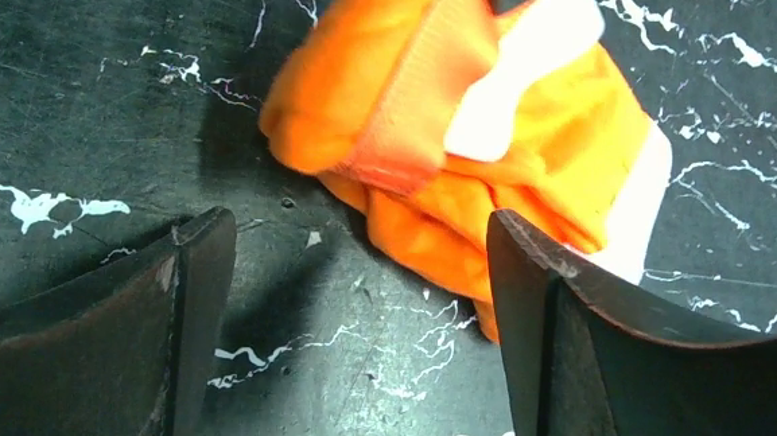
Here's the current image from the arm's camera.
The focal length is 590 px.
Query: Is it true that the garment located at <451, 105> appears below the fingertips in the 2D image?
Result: no
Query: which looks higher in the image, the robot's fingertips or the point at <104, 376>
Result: the robot's fingertips
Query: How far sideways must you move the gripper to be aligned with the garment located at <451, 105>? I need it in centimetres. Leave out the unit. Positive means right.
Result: 2.3
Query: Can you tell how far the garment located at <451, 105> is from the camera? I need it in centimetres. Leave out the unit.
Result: 14.0
